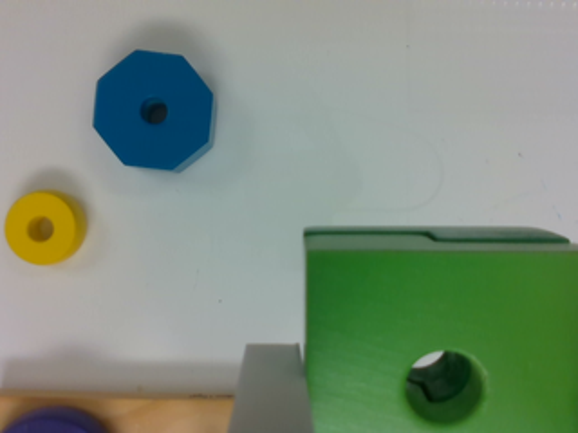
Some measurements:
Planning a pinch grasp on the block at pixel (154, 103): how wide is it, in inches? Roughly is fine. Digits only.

3

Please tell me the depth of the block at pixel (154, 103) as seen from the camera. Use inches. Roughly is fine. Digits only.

14

